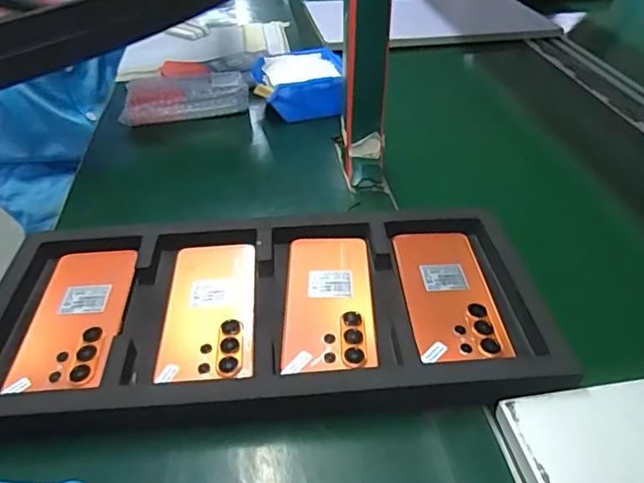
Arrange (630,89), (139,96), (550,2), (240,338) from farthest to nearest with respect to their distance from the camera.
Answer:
(550,2) > (630,89) > (139,96) > (240,338)

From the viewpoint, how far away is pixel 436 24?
129.6 cm

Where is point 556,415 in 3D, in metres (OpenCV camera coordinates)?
(0.173, 0.128, 0.408)

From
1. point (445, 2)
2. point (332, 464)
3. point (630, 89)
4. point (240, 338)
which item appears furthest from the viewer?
point (445, 2)

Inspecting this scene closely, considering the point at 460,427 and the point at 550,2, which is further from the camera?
the point at 550,2

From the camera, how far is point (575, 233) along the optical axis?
52.33 inches

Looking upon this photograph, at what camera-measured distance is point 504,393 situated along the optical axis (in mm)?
414

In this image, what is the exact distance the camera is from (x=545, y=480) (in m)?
0.370

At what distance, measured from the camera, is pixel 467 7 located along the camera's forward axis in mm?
1268

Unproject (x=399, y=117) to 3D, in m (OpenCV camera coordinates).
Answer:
(0.214, -0.342, 1.490)

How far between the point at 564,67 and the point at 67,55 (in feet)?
2.793

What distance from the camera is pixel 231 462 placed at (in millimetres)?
396

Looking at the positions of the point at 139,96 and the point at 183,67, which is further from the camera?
the point at 183,67

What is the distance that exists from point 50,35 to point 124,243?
24.8 centimetres

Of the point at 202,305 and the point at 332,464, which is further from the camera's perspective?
the point at 202,305

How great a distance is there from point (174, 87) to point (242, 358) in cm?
51.7

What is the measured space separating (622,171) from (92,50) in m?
1.180

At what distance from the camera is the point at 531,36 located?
44.13 inches

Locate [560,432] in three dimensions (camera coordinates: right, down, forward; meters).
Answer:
(0.172, 0.137, 0.398)

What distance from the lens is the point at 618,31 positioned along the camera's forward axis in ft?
5.422

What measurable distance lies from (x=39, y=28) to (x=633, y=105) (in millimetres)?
849

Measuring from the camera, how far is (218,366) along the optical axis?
1.421 feet

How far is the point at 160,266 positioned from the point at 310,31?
0.770 metres
